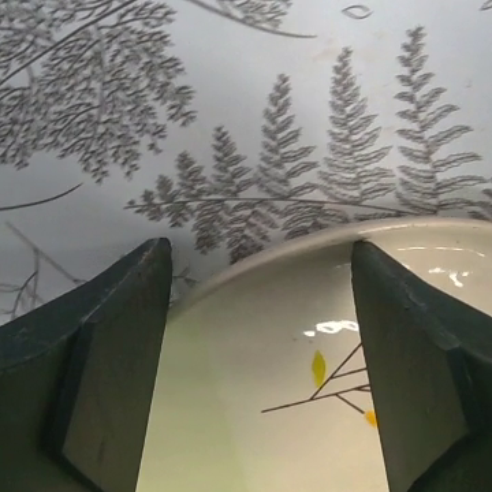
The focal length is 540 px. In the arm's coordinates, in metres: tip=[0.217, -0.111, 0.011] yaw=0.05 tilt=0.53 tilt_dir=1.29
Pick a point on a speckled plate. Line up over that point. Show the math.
Speckled plate: at (263, 425)
Spot straight below the gripper: (256, 243)
Gap right in the picture: about 0.002 m
Gap up in the picture: about -0.067 m
Picture right, in the arm's axes = (cos(yaw), sin(yaw)) = (cos(0.05), sin(0.05)) = (0.999, 0.050)
Picture up, in the arm's axes = (-sin(yaw), cos(yaw)) = (-0.050, 0.999)
Move = gap right * picture right + gap up * picture up = 0.002 * (0.999, 0.050) + (-0.067) * (-0.050, 0.999) = (0.005, -0.067) m
New position = tip + move = (0.217, -0.111) + (0.005, -0.067) = (0.222, -0.178) m
Length of the move = sqrt(0.005^2 + (-0.067)^2) = 0.067 m
Lined up before the move (within 0.02 m)? 0.067 >= 0.02, so no
